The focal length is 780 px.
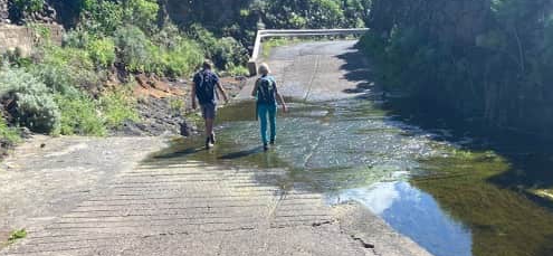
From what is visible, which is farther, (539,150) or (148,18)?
(148,18)

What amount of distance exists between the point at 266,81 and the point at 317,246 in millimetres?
5272

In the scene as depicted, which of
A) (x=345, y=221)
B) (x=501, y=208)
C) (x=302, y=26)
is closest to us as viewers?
(x=345, y=221)

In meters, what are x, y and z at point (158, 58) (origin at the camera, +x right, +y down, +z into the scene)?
(-3.82, -2.24, 25.39)

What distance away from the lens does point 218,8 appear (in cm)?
3825

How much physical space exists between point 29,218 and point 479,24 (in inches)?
544

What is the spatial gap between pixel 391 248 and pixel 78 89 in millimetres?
11853

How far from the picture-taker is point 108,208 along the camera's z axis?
30.1 ft

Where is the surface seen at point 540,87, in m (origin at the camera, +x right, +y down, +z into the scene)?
(5.50, -0.84, 16.04)

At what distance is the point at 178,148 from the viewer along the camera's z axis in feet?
43.0

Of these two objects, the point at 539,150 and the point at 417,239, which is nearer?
the point at 417,239

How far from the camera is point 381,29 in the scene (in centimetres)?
3059

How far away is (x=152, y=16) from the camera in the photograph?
28.8 meters

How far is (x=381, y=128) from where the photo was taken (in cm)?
1550

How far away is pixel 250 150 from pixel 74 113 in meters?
4.61

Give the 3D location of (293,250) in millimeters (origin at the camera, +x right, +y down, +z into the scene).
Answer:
(158, 1153, 7304)

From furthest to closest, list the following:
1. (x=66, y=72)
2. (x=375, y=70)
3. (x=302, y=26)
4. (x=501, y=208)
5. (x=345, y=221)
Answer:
(x=302, y=26) > (x=375, y=70) > (x=66, y=72) > (x=501, y=208) > (x=345, y=221)

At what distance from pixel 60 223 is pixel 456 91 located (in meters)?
13.0

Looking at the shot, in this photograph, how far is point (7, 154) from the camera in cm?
1202

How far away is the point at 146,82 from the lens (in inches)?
913

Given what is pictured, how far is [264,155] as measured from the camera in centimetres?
1235

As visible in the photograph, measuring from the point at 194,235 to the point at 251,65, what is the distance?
20.3 meters

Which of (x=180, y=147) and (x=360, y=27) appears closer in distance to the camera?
(x=180, y=147)
